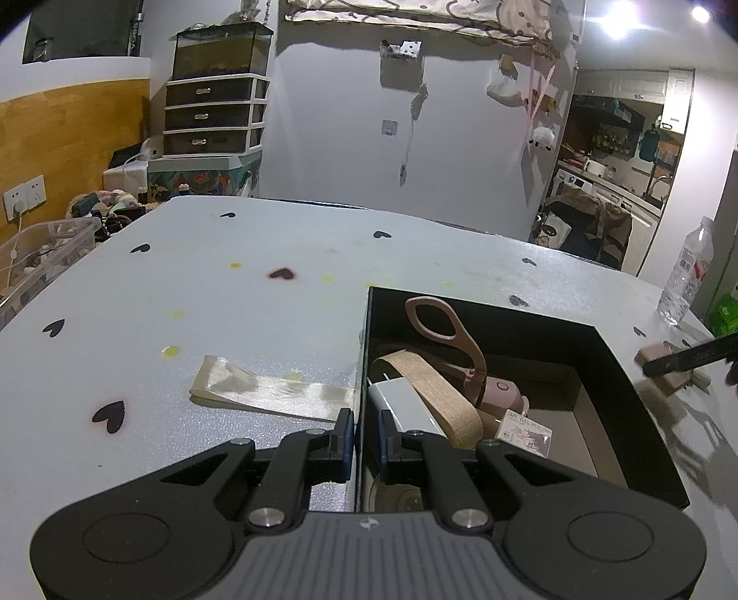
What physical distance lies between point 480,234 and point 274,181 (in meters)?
0.96

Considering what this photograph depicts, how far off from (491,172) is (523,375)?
1176 millimetres

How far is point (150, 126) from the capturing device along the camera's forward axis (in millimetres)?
1043

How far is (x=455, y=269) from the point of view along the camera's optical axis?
0.46 metres

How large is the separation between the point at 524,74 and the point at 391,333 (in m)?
1.30

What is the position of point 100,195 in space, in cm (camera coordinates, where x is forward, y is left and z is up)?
(81.4, 89.2, 47.0)

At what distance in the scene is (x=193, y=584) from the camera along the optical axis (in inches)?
1.50

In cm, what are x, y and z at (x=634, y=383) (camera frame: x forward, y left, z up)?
(31.5, -31.4, -5.6)

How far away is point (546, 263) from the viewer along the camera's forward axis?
552 mm

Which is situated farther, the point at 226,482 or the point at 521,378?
the point at 521,378

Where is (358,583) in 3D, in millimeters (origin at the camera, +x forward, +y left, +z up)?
(42, 2, -37)

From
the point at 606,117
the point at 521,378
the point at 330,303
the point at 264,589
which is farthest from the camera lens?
the point at 606,117

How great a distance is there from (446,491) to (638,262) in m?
2.48

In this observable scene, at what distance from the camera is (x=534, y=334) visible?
26.0 cm

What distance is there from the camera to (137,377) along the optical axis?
226 mm

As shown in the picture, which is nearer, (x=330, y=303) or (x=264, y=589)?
(x=264, y=589)

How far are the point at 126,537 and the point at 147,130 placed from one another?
1.63m

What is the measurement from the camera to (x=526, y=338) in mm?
263

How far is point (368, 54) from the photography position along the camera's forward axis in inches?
36.52

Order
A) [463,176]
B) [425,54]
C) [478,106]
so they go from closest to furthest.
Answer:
[425,54] → [478,106] → [463,176]

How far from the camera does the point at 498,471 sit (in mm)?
76

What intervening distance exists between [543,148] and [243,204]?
3.773 ft

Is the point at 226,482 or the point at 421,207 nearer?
the point at 226,482
